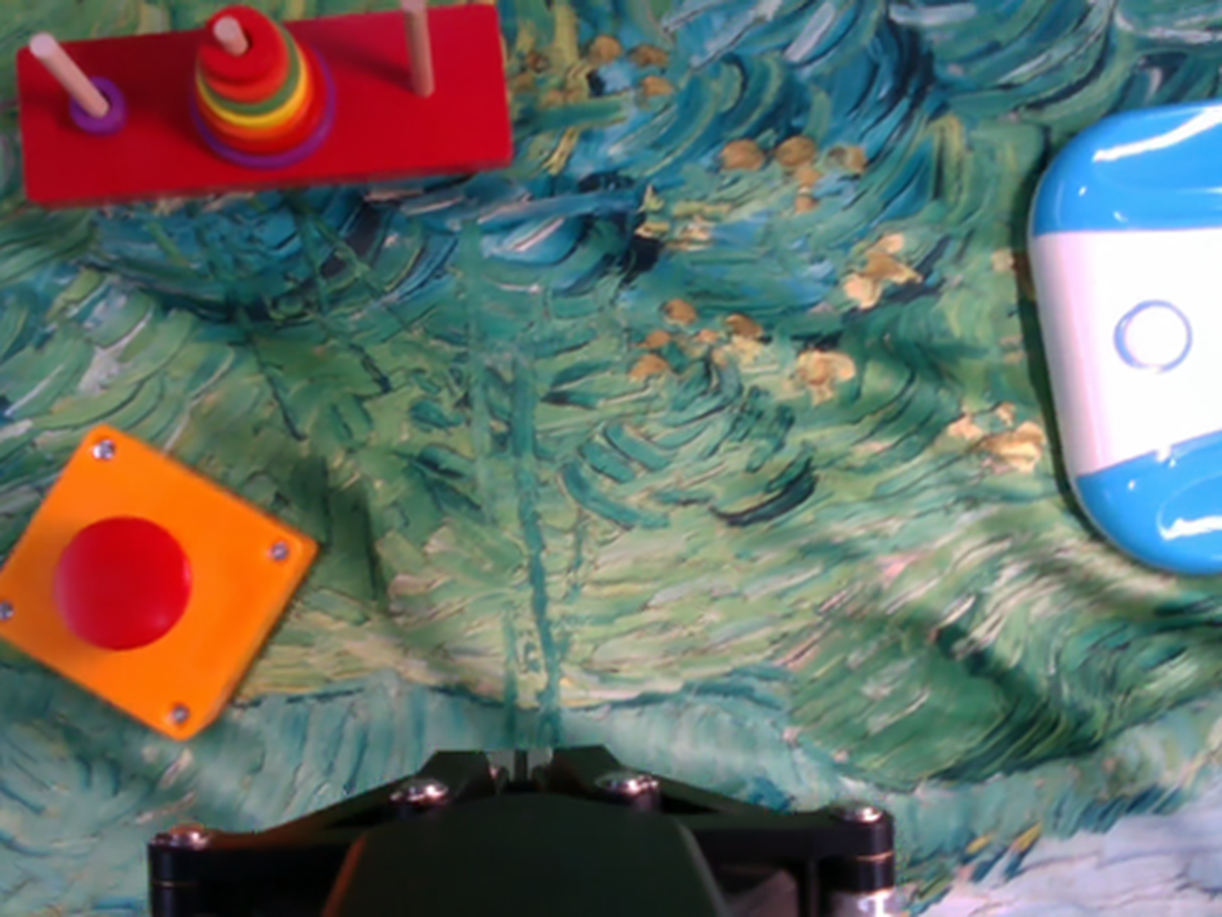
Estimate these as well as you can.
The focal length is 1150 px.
Ignore everything else; how wide is the button in mm? Roughly is fine. 27 mm
Tell me how far into the scene the button sits, measured from the camera. Measure in mm. Roughly is fine. 419 mm
